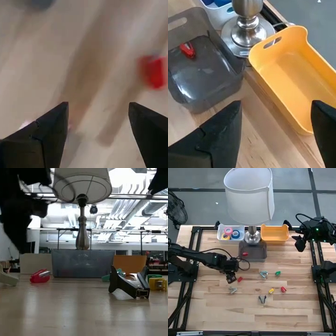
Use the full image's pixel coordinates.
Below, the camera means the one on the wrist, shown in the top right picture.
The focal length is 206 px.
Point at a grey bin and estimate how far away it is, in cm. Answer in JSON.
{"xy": [194, 67], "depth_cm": 46.2}
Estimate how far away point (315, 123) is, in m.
0.097
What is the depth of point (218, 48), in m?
0.479
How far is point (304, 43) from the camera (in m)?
0.451
